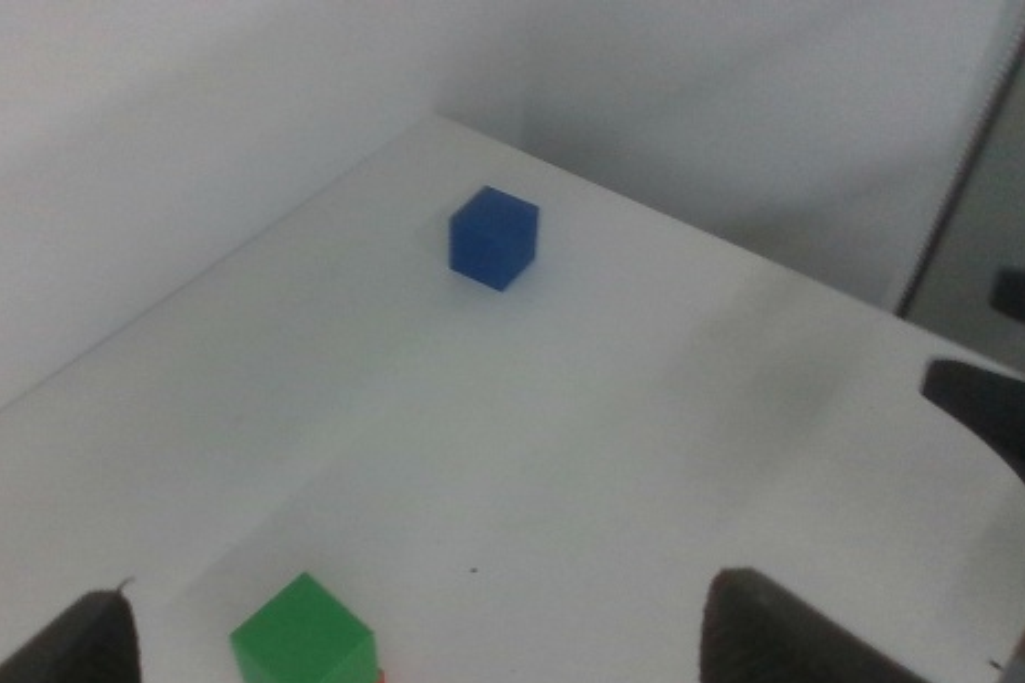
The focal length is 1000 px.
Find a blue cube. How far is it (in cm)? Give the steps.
Location: (495, 222)
Edges: (475, 278), (510, 195)
Span in pixels = sqrt((510 - 475)^2 + (278 - 195)^2) = 90 px
Physical span ≈ 6.9 cm
Distance from the camera = focal length * physical span / span in pixels = 1000 * 6.9 / 90 = 76.7 cm
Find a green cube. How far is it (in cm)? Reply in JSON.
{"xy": [303, 644], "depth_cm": 47.6}
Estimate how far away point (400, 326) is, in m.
0.776
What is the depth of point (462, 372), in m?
0.737
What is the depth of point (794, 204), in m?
0.897
